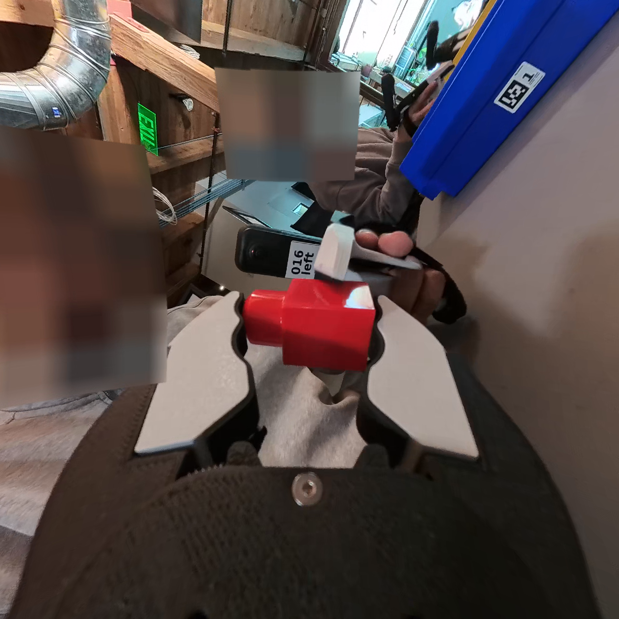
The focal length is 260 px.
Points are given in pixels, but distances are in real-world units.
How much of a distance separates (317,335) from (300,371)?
31.0 cm

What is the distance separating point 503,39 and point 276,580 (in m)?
0.471

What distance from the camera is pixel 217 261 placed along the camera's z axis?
16.266ft

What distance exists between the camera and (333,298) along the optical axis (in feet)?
0.374

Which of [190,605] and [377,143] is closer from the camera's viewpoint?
[190,605]

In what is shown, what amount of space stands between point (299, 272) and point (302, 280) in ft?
0.438

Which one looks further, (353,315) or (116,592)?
(353,315)

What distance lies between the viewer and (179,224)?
4283 millimetres

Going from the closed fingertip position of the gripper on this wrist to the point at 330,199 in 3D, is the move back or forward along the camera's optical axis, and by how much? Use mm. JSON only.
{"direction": "forward", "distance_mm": 824}

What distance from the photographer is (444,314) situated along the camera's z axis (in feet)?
0.699

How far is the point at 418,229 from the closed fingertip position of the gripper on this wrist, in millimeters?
466

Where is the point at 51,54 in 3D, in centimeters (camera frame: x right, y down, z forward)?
(-145.5, -143.7, 146.4)

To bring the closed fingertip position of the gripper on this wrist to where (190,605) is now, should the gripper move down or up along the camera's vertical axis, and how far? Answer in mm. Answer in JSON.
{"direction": "down", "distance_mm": 50}

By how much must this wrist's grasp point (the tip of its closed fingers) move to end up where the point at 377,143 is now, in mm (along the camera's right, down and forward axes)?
(244, -585, 783)

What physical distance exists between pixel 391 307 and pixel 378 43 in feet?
22.908

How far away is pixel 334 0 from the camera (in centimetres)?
428.3

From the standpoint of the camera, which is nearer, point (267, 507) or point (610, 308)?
point (267, 507)

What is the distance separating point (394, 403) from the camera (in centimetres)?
7.3

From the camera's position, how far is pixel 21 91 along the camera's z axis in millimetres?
1371

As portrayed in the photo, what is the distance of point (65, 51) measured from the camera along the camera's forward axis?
1.471 m

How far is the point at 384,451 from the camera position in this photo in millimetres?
61

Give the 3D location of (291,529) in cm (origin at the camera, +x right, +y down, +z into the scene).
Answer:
(-0.3, 3.8, 4.5)

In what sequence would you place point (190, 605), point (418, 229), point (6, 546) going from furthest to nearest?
point (418, 229) > point (6, 546) > point (190, 605)

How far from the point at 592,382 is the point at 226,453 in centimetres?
14.9

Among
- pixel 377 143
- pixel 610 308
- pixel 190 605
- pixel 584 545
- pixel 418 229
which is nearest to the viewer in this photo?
pixel 190 605

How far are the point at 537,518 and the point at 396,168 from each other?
91.9 cm

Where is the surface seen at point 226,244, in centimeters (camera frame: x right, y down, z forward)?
(-147.5, -116.4, 463.1)
